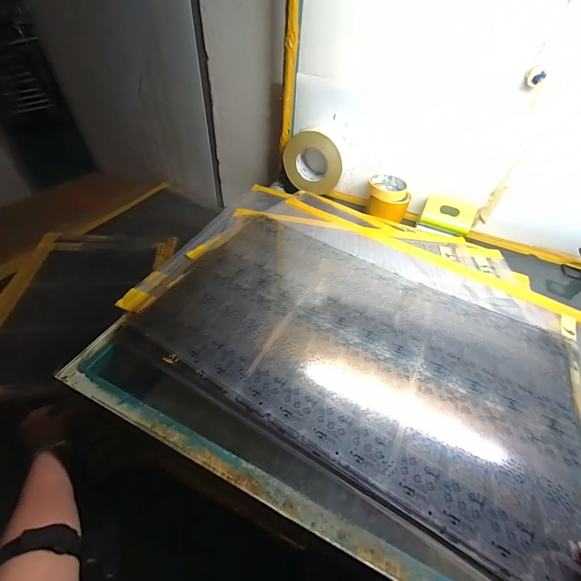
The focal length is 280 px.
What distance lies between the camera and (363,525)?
27.0 cm

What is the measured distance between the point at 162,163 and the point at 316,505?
1130 millimetres

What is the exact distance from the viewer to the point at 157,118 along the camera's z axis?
0.937 m

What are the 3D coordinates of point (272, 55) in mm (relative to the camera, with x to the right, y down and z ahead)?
(-42, -535, 626)

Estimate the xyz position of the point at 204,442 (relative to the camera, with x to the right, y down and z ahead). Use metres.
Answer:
(-0.097, 0.171, 0.311)

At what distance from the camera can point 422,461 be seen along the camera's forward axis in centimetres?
29.7

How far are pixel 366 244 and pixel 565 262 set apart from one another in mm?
432

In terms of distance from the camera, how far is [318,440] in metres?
0.307

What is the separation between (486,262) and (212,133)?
80.9 centimetres

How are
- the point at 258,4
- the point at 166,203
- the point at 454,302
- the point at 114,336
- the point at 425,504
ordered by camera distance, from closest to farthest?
the point at 425,504, the point at 114,336, the point at 454,302, the point at 258,4, the point at 166,203

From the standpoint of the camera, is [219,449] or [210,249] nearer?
[219,449]

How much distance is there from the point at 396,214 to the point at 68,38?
147.5cm

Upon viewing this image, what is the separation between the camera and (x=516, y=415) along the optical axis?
13.16 inches

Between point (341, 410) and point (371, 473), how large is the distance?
0.218 feet

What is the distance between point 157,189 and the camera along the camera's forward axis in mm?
1079

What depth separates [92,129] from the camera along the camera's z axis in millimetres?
1256

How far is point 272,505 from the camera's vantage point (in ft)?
0.906

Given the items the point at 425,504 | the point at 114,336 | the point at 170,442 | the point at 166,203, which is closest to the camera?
the point at 425,504

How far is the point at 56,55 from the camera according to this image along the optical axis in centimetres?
110.4

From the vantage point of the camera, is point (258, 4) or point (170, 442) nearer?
point (170, 442)

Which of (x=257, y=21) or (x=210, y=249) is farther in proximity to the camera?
(x=257, y=21)

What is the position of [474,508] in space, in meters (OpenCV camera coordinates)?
(0.182, 0.216, 0.273)

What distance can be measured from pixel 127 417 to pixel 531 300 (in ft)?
2.111
